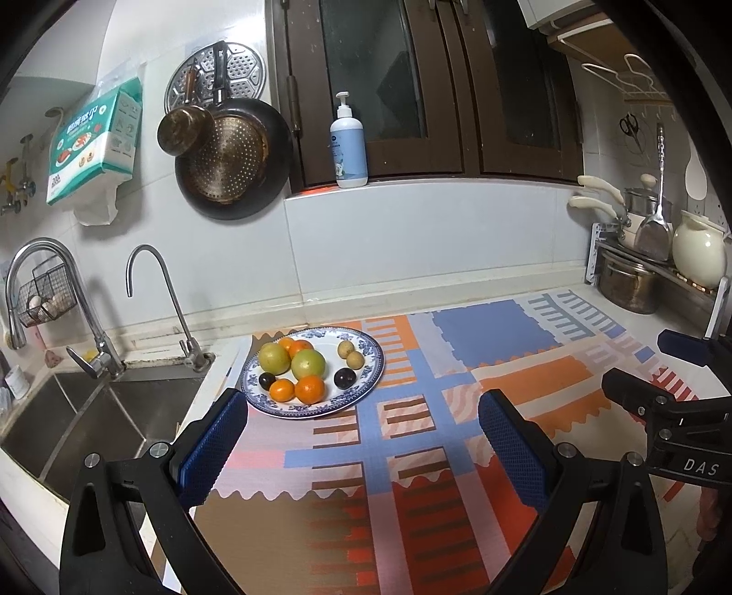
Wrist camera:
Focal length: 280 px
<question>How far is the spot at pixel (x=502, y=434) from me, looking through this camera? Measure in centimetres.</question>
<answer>8 centimetres</answer>
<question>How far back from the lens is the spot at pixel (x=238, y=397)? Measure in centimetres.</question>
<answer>10 centimetres</answer>
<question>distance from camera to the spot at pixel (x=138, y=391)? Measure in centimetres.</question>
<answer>41 centimetres</answer>
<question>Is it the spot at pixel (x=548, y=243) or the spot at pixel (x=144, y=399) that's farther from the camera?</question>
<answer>The spot at pixel (x=548, y=243)</answer>
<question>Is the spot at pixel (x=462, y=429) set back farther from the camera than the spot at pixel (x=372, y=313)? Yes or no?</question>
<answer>No</answer>
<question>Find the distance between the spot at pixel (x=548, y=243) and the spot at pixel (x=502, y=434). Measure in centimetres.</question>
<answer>63 centimetres</answer>
